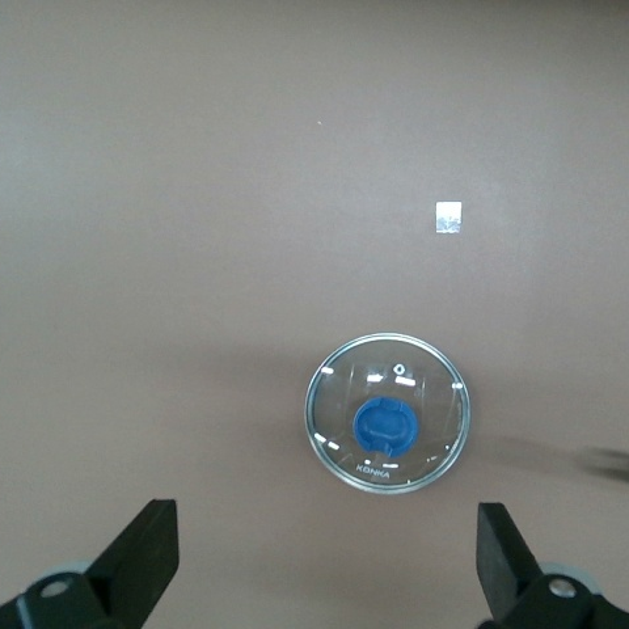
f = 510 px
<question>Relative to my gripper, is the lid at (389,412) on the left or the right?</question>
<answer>right</answer>
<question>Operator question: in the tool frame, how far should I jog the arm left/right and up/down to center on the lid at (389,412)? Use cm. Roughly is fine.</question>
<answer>right: 4 cm and down: 6 cm</answer>
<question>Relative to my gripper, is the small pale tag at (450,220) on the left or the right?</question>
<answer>right</answer>
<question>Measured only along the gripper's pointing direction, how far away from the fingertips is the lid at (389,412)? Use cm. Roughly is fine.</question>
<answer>34 cm</answer>
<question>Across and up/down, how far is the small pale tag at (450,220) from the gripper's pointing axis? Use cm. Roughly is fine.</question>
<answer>right: 10 cm and up: 13 cm</answer>
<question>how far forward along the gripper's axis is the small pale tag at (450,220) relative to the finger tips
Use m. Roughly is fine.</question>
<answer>0.36 m</answer>
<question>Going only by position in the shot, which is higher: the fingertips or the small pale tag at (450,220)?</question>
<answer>the small pale tag at (450,220)</answer>
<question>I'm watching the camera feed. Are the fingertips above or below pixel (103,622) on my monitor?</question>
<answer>above</answer>
